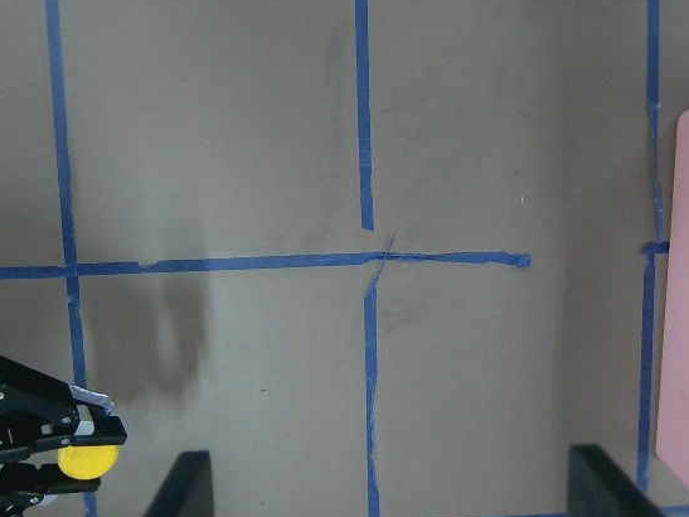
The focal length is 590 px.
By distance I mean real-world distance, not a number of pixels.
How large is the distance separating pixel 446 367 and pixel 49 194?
0.355 metres

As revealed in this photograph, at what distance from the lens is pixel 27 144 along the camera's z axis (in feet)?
1.522

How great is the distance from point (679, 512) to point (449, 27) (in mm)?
462

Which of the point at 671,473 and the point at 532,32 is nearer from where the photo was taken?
the point at 532,32

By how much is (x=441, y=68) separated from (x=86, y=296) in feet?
1.126

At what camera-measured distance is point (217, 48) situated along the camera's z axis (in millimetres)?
460

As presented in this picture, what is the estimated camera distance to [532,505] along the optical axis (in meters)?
0.511

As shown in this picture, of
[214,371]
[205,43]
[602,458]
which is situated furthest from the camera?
[214,371]

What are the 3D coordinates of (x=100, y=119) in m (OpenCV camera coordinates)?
(-0.195, -0.111, 0.464)

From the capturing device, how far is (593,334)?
0.496 m

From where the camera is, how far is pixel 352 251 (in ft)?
1.581

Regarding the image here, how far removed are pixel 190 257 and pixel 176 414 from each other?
13.3cm

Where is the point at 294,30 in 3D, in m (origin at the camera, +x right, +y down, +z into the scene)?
(-0.040, -0.180, 0.460)

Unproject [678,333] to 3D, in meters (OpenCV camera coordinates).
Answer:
(0.270, 0.061, 0.474)

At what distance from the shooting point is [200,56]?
46.1cm

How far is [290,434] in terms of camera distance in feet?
1.631

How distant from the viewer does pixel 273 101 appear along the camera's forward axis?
18.36 inches

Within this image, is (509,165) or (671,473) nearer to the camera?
(509,165)

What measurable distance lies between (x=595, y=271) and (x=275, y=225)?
0.269m

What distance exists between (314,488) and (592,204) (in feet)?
1.098

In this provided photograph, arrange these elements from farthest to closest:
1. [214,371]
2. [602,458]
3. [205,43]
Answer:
[214,371] > [205,43] > [602,458]

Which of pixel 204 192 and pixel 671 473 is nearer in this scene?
pixel 204 192

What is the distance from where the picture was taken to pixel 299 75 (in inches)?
18.29
